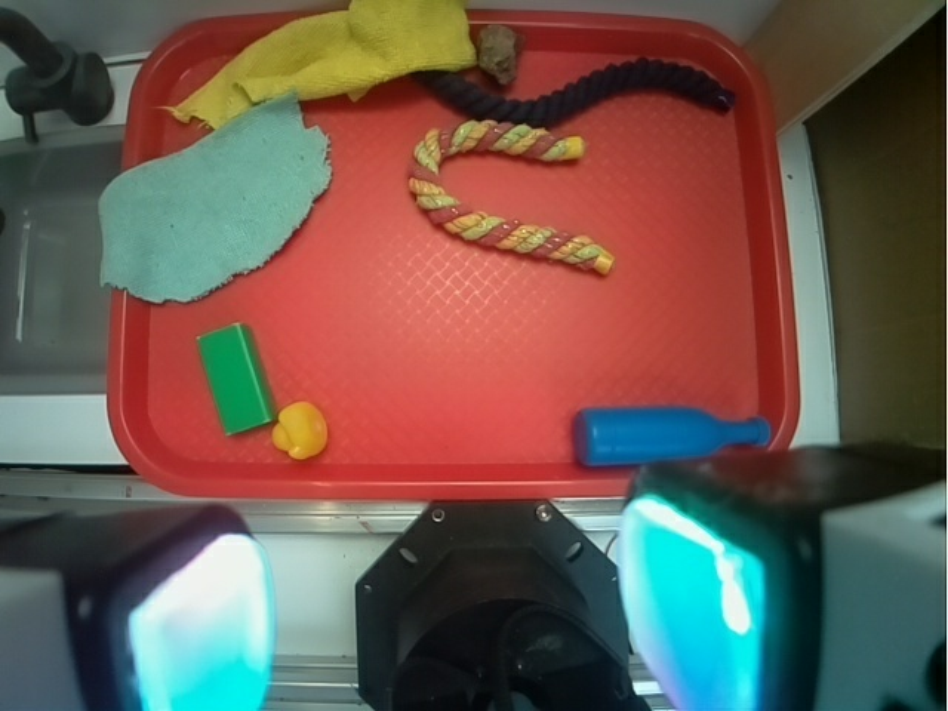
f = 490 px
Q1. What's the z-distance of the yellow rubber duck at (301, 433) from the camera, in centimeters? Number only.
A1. 27.7

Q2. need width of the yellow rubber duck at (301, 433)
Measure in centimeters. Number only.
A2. 3.2

